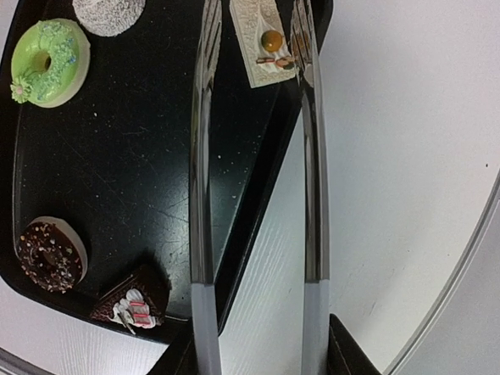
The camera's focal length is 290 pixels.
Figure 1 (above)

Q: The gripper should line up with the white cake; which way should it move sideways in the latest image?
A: left
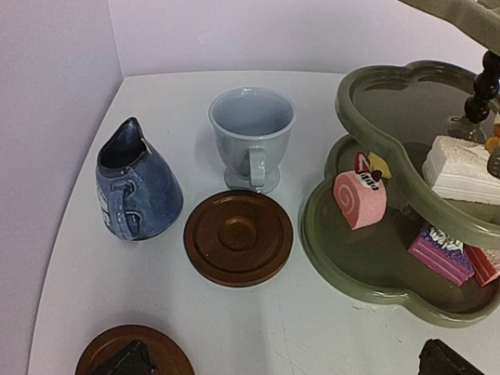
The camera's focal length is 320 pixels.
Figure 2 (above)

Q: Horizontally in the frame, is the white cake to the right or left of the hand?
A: right
